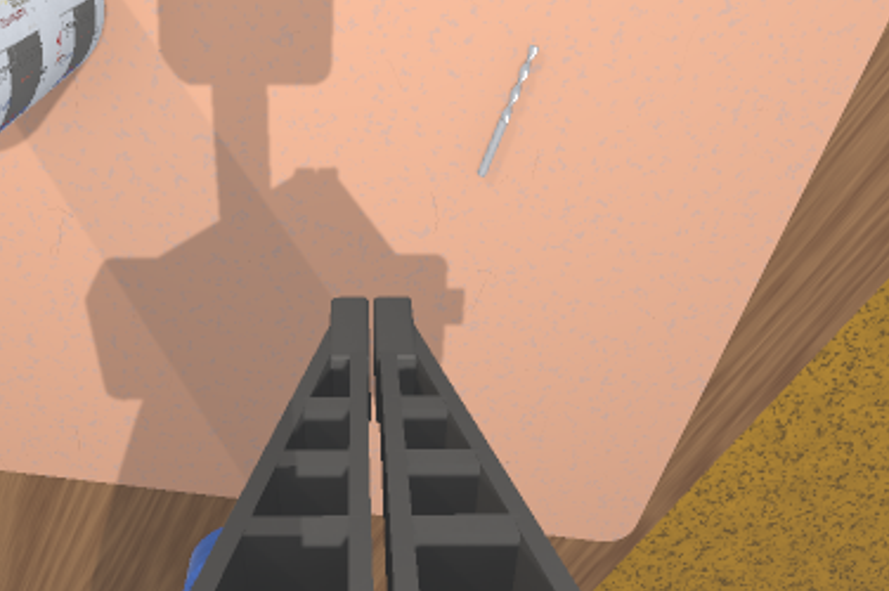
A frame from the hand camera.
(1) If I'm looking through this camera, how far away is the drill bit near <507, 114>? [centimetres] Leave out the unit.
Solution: 30.5
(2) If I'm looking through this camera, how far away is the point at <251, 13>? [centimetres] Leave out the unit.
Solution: 28.9
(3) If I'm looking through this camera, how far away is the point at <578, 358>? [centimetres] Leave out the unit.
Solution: 36.7
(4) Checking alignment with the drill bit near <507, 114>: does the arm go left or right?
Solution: right
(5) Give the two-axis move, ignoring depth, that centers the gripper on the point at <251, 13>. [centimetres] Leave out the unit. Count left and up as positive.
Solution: 4.3, 1.5
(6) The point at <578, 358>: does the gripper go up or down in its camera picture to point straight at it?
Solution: down
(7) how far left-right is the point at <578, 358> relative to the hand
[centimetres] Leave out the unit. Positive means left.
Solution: -11.1
